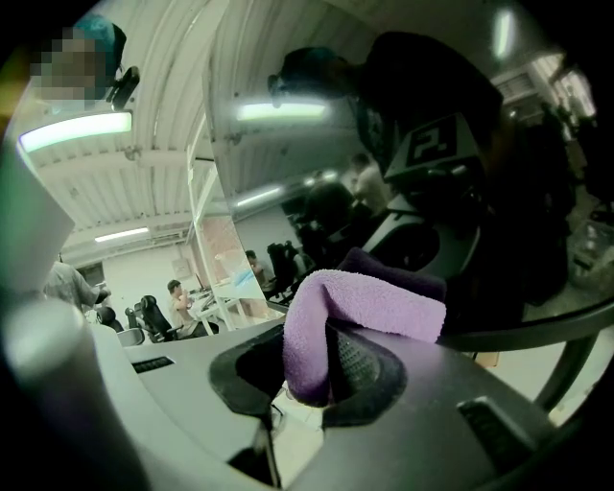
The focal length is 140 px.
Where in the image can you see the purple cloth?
[345,312]

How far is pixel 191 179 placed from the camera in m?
0.720

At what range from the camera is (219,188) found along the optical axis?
0.531 meters

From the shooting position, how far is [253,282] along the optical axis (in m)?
0.390

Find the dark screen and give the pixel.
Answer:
[451, 163]

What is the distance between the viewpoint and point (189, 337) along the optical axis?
157.2cm
